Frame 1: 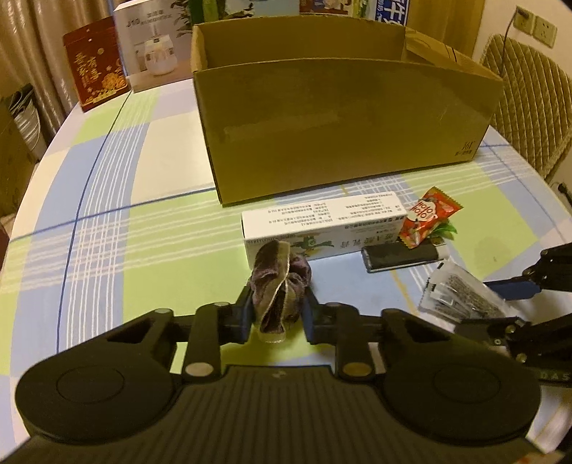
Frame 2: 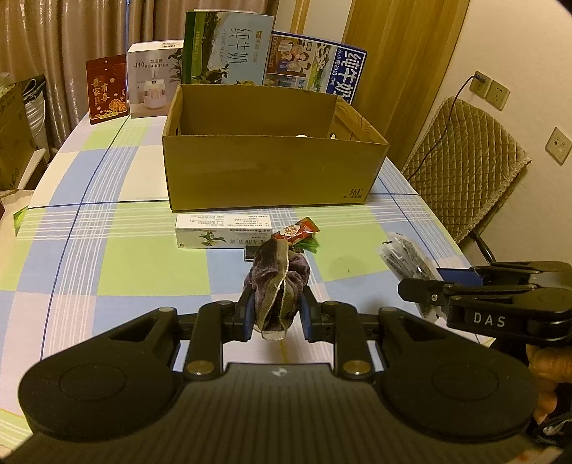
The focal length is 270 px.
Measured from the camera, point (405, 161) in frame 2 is 114 centimeters away.
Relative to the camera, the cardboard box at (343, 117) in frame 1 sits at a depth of 20 centimeters.
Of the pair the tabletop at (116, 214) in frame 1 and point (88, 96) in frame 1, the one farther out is point (88, 96) in frame 1.
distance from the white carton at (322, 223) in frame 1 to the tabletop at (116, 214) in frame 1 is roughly 21 centimeters
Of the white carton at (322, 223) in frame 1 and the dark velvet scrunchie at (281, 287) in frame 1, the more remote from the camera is the white carton.
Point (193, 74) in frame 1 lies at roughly 14 centimeters from the camera.
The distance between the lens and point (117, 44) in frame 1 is 33 centimeters.
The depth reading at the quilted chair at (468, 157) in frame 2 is 75 centimeters.
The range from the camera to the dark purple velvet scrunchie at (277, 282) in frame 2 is 13 centimeters.
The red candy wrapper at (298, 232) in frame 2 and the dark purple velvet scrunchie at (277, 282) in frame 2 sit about 24 centimeters from each other.
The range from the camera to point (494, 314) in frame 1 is 14 centimeters.
